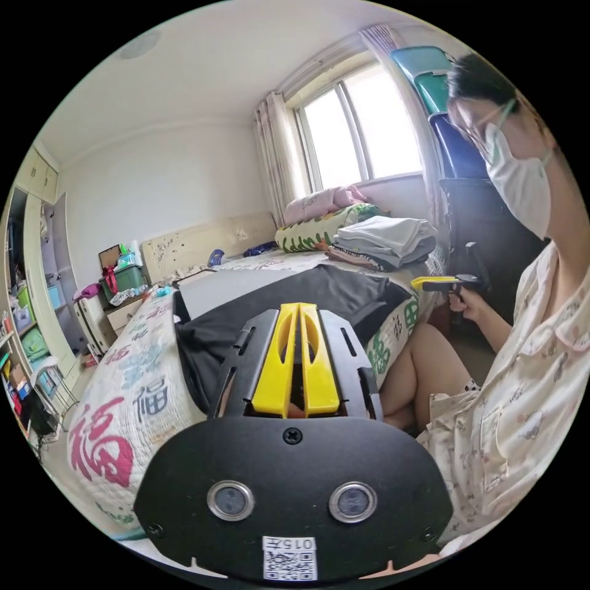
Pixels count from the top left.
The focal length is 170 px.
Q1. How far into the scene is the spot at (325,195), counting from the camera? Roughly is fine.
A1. ~1.7 m

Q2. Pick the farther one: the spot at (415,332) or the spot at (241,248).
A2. the spot at (241,248)

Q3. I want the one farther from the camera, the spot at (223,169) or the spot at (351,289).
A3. the spot at (223,169)

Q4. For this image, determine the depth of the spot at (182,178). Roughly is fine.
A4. ~2.4 m

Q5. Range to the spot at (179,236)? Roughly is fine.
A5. ~2.6 m

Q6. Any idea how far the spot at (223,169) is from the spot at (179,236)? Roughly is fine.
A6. ~1.7 m

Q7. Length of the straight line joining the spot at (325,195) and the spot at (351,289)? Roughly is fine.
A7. ~1.6 m

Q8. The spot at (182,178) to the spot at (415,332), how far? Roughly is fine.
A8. ~4.1 m

